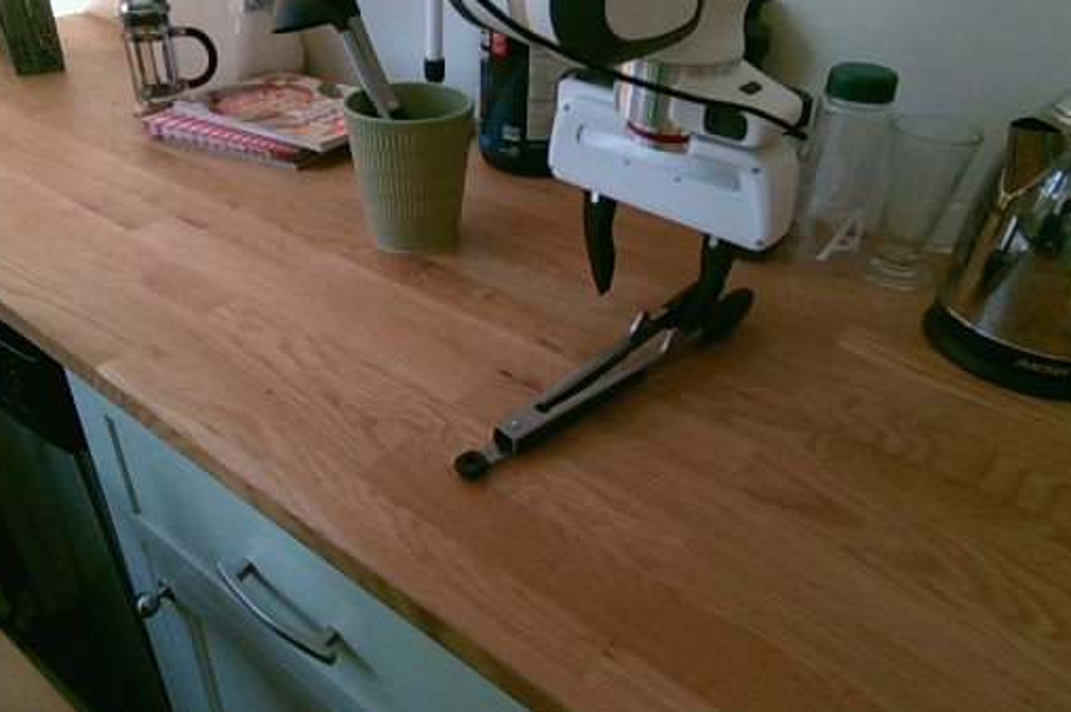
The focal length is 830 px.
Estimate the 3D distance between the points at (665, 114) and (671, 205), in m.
0.078
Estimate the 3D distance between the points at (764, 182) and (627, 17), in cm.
15.1
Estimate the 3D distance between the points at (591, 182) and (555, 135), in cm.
4.8
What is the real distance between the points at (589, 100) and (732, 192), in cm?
13.4
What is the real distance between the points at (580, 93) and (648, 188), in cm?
9.3
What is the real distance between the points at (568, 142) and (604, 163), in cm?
3.7
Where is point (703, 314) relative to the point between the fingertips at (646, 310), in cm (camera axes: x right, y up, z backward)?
3.8, -0.3, 3.6
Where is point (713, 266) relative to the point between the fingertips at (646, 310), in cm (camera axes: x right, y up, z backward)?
3.5, 3.4, 7.6
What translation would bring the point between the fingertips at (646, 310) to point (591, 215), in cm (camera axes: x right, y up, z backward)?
-4.8, 7.9, 1.2
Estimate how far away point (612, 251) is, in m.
0.703
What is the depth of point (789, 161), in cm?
56.4
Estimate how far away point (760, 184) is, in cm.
55.7
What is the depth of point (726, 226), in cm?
59.4
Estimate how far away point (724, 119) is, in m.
0.548
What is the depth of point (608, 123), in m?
0.632
